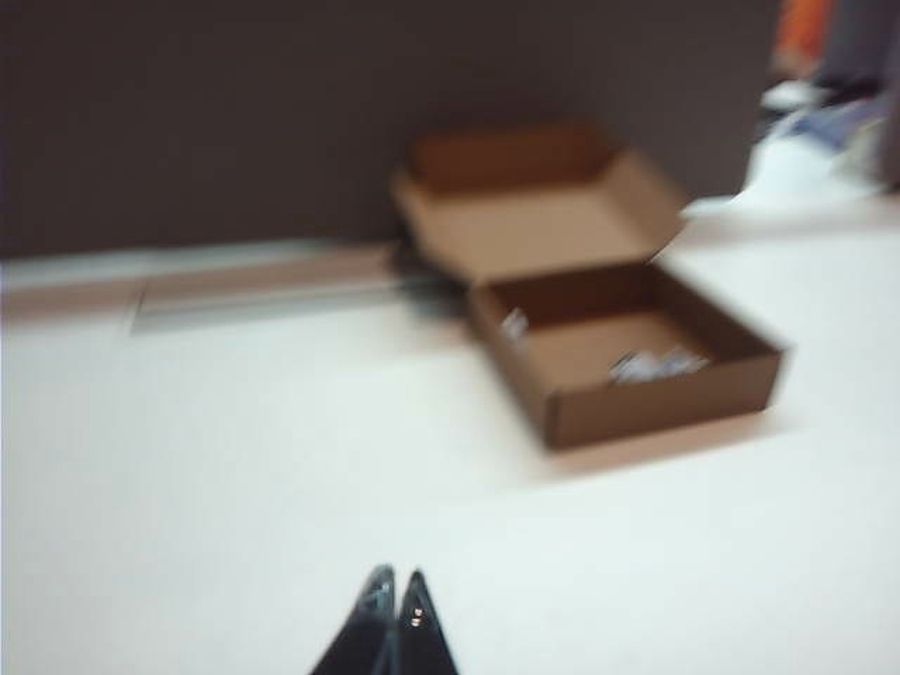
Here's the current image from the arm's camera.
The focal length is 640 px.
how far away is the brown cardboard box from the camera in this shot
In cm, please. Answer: About 68.7 centimetres from the camera.
